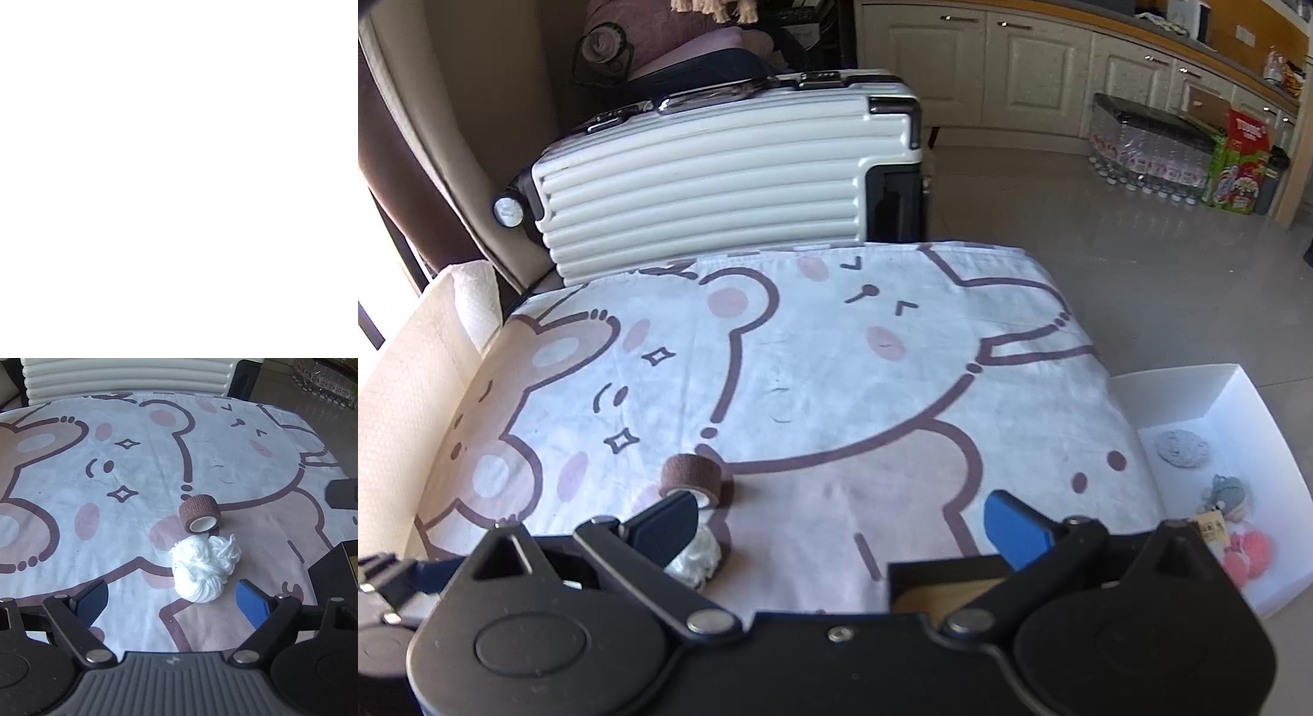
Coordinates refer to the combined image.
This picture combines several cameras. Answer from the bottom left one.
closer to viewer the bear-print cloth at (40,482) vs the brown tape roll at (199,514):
brown tape roll
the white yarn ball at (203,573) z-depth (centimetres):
21.9
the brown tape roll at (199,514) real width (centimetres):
4.2
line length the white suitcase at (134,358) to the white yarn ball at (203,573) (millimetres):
399
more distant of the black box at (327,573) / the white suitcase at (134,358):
white suitcase
